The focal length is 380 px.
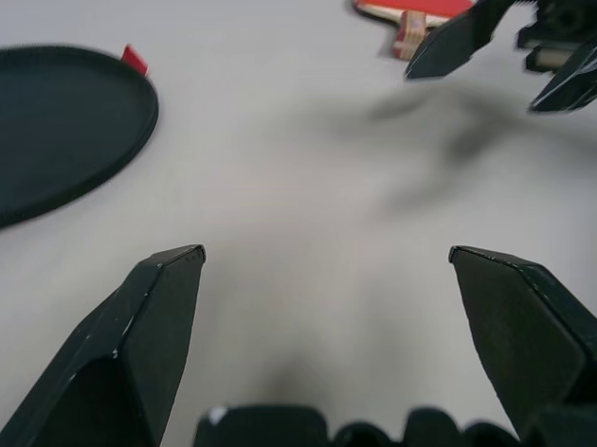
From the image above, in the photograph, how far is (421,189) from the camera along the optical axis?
0.212m

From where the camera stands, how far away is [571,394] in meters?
0.059

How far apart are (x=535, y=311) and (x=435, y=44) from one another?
17.3 centimetres

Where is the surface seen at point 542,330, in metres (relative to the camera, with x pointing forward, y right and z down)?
(0.066, 0.044, 0.019)

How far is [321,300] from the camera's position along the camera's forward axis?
0.152 m

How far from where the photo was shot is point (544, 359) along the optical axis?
0.214 ft

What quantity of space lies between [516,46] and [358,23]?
19.1cm

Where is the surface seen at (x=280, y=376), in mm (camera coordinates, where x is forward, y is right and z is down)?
(130, -6, 54)

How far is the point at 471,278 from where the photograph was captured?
9.4 centimetres

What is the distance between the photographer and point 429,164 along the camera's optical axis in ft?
0.750

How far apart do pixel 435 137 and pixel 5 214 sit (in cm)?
24.4

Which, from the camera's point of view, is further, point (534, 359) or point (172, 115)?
point (172, 115)

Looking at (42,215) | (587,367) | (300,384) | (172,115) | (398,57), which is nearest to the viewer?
(587,367)

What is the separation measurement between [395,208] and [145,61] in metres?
0.214

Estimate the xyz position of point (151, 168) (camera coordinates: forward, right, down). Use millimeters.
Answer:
(202, -80, -30)

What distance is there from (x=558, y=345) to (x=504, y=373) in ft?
0.058

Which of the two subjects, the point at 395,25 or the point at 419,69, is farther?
the point at 395,25

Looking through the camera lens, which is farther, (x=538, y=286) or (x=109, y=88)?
(x=109, y=88)

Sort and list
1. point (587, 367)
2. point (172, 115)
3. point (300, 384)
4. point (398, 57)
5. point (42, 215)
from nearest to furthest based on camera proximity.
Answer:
point (587, 367)
point (300, 384)
point (42, 215)
point (172, 115)
point (398, 57)

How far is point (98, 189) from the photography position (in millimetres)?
188

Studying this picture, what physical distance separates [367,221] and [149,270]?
132 millimetres

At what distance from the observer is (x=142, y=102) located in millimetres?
233

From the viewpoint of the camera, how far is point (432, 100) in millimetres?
276
